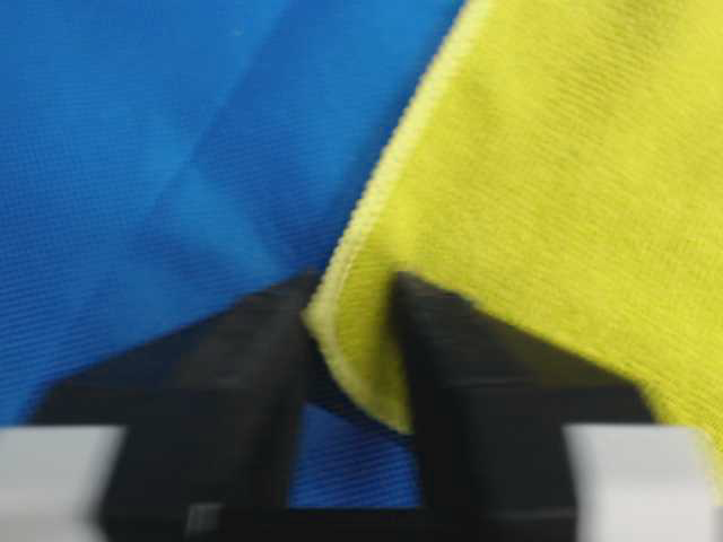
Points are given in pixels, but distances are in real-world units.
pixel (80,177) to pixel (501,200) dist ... 8.6 centimeters
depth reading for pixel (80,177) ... 14.2 centimeters
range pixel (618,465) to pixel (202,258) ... 8.7 centimeters
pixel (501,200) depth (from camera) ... 15.2 centimeters
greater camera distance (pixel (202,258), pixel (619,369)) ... pixel (202,258)
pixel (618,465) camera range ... 8.4 centimeters
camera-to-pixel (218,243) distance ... 14.2 centimeters
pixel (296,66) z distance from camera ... 15.2 centimeters
